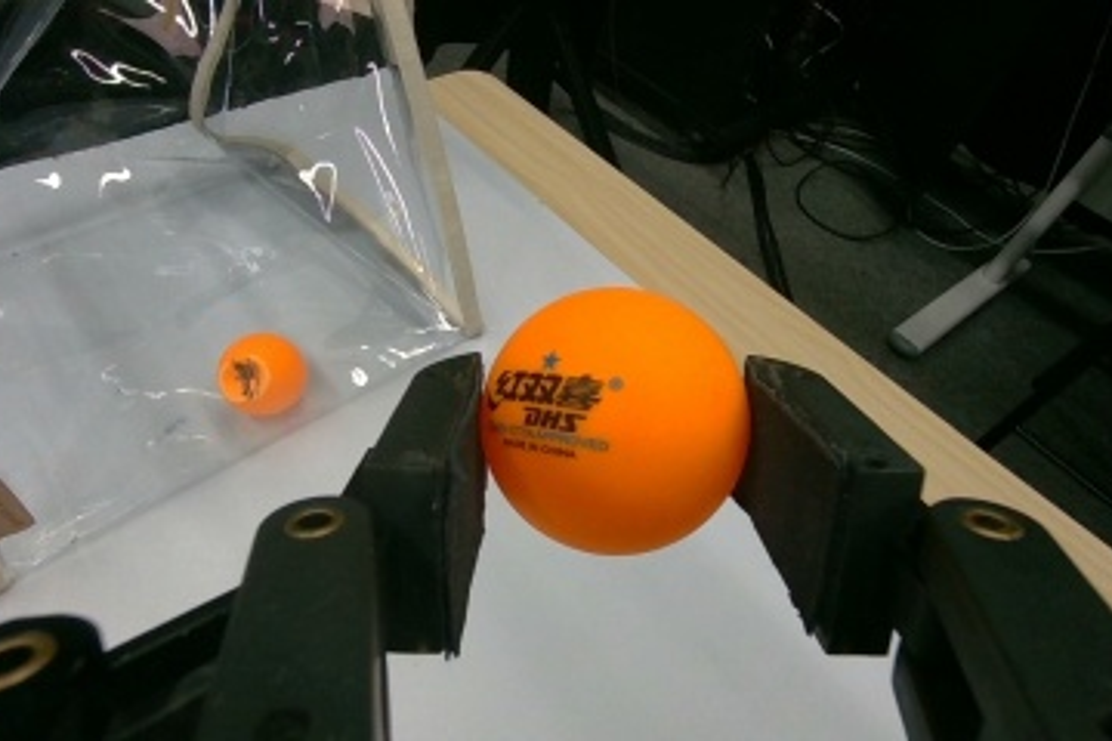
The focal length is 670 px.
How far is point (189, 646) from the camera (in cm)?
6.4
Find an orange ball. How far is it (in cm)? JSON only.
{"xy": [616, 409], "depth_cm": 8.3}
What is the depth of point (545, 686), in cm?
27.2
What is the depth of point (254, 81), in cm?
41.6
